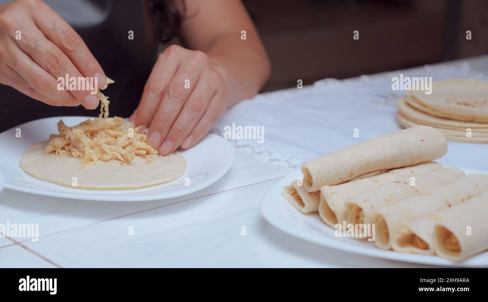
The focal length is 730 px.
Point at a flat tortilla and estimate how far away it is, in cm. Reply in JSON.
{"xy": [102, 169], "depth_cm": 66.2}
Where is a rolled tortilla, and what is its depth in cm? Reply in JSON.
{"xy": [374, 156], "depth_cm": 58.2}
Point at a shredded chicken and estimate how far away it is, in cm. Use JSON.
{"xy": [100, 138], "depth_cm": 70.8}
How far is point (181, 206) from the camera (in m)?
0.617
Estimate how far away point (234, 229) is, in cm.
57.8
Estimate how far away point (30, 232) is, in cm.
57.1
